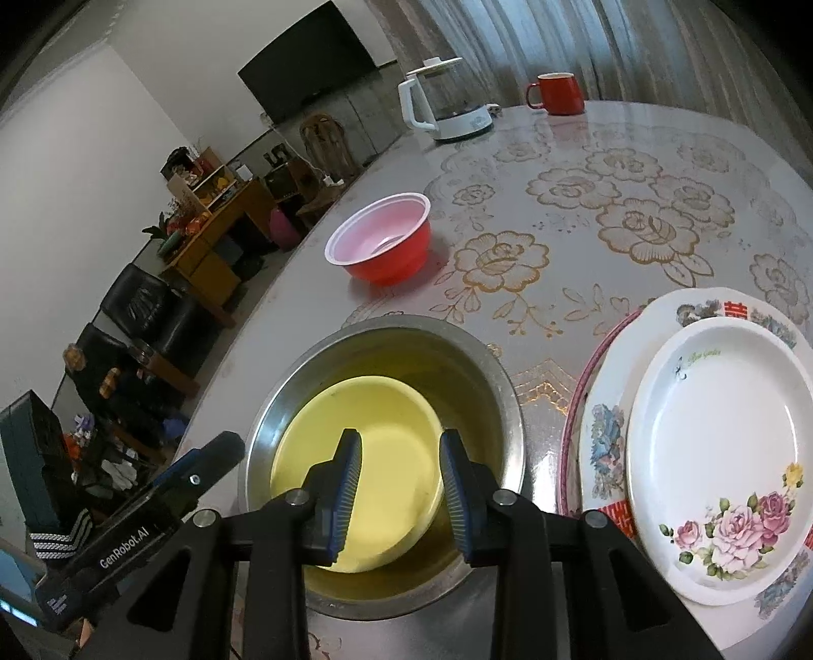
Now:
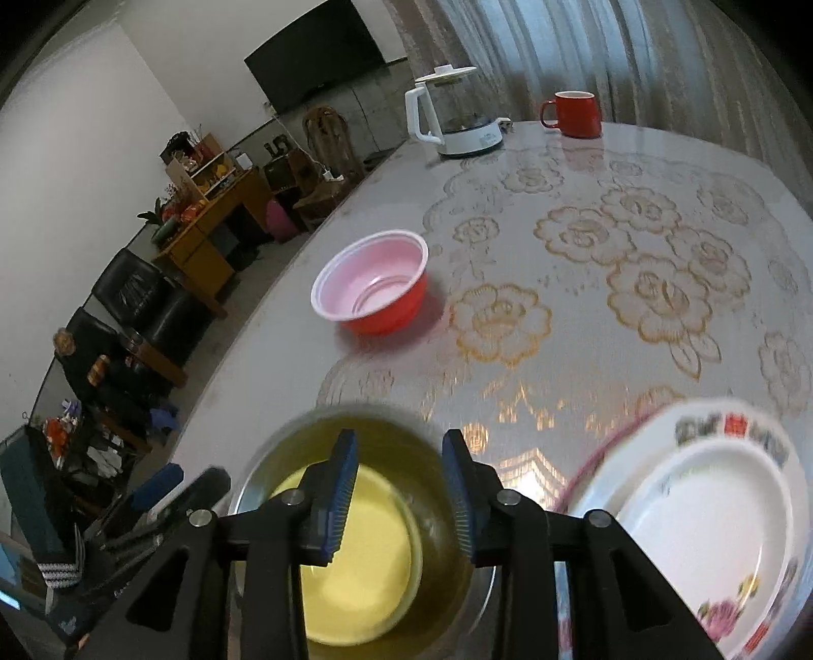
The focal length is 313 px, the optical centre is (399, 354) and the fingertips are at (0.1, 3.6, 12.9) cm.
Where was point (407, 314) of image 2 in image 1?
[416, 260]
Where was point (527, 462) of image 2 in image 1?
[541, 369]
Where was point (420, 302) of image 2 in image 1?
[426, 254]
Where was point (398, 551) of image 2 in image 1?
[421, 478]
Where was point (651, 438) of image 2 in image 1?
[654, 321]
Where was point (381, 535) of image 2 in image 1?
[403, 464]
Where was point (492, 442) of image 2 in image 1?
[505, 356]
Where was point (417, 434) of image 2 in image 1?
[434, 333]
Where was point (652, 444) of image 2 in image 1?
[656, 327]
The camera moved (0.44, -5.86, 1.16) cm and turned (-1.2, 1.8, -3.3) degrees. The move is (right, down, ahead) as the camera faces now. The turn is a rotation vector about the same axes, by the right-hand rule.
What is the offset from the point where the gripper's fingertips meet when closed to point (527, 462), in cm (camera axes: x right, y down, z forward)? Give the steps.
Same point in image 1: (541, 369)
Lens distortion: too large to triangulate
Depth by eye ≈ 18.1 cm
Right of the camera ≈ 8.3 cm
Down from the camera ≈ 7.0 cm
From the fingertips = (right, down, depth) − fingertips = (8.3, 7.0, 18.1) − (0.1, 3.6, 12.9) = (8.2, 3.4, 5.2) cm
Between the fingers? no
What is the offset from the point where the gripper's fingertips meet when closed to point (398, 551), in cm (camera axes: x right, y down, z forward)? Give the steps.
Same point in image 1: (421, 478)
Lens distortion: too large to triangulate
Depth by eye ≈ 16.9 cm
Right of the camera ≈ 0.0 cm
Down from the camera ≈ 12.4 cm
From the fingertips = (right, down, depth) − fingertips = (0.0, 12.4, 16.9) − (0.1, 3.6, 12.9) = (-0.1, 8.8, 4.0) cm
Between the fingers? no
